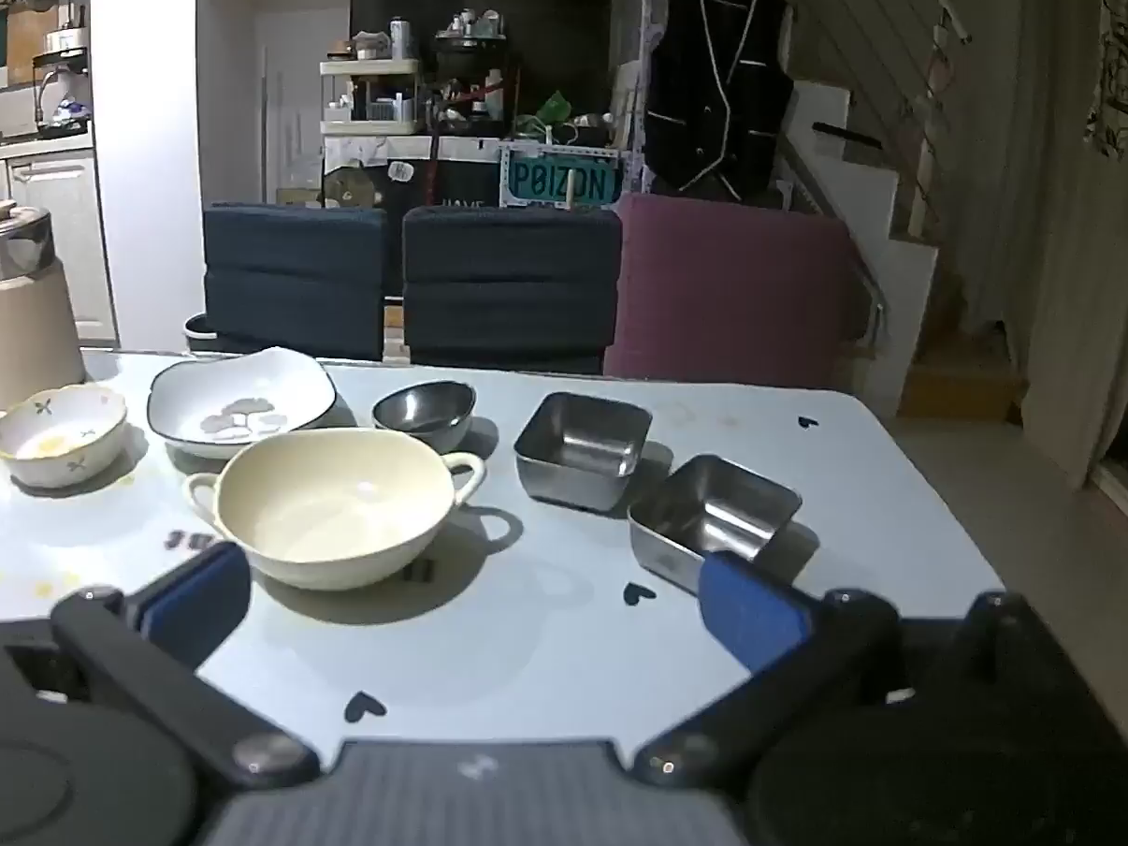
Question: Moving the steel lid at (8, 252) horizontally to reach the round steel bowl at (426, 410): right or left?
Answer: right

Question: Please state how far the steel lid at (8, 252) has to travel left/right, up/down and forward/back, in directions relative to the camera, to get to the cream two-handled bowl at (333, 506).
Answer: right 0.383 m, down 0.241 m and back 0.058 m

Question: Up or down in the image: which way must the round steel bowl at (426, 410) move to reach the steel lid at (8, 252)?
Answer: up

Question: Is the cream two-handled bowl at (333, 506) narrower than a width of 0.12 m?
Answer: nope

